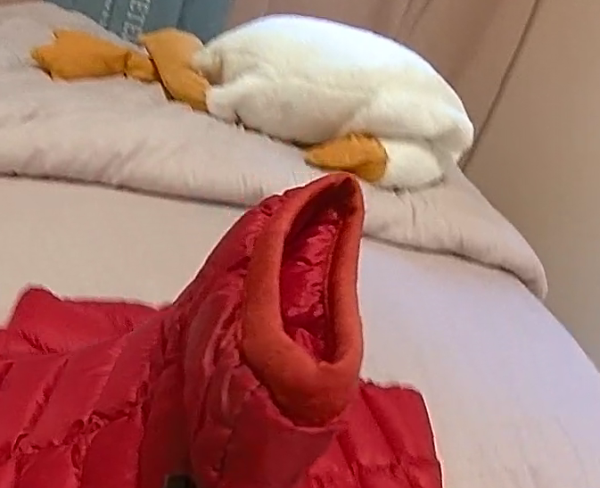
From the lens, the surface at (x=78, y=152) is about 25 inches away.
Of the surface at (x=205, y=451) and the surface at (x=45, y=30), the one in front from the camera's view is the surface at (x=205, y=451).
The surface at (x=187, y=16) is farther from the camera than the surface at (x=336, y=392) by 48 inches.
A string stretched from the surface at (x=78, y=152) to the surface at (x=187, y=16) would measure 32 inches.
